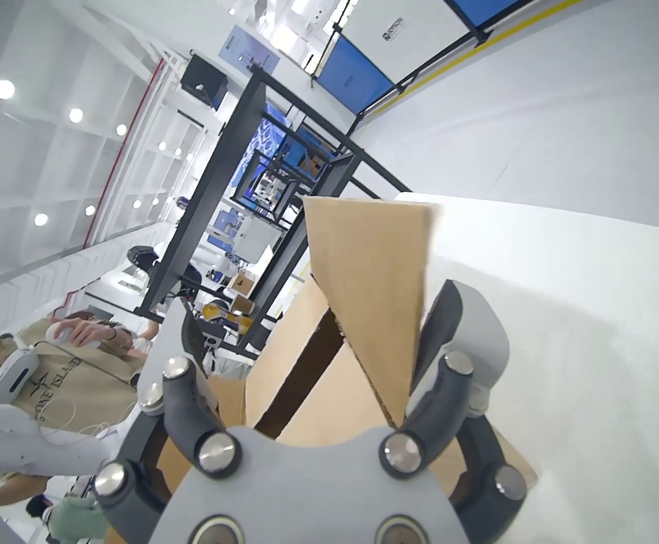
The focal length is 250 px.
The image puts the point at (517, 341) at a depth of 251 mm.
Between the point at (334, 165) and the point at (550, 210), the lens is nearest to the point at (550, 210).
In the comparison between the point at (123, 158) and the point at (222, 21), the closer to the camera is the point at (222, 21).
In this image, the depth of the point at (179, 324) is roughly 95 mm.
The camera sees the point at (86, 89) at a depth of 2954 mm.
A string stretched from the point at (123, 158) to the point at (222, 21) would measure 2786 mm.
